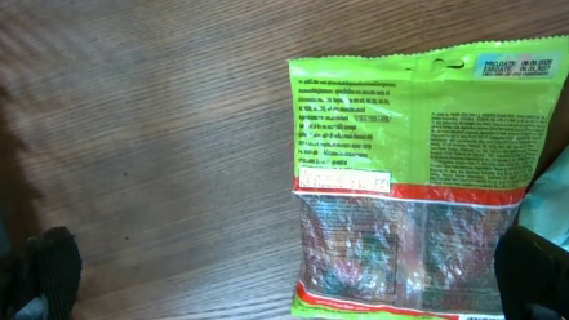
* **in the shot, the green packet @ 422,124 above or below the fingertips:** Above
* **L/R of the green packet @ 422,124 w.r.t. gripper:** Right
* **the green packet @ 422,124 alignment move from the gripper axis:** Right by 6.9 centimetres, down by 3.4 centimetres
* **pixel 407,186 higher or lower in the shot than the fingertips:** Higher
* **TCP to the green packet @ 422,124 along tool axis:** 12.0 centimetres
